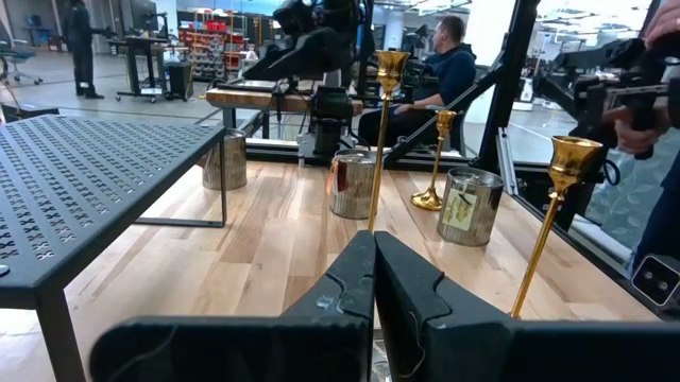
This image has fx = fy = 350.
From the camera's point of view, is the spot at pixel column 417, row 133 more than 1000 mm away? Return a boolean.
false
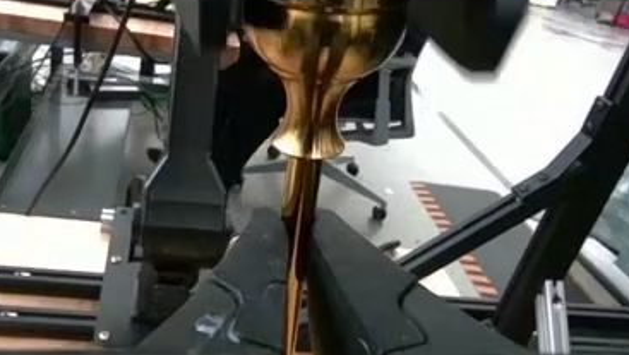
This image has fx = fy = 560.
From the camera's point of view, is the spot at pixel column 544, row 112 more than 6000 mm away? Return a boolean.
false
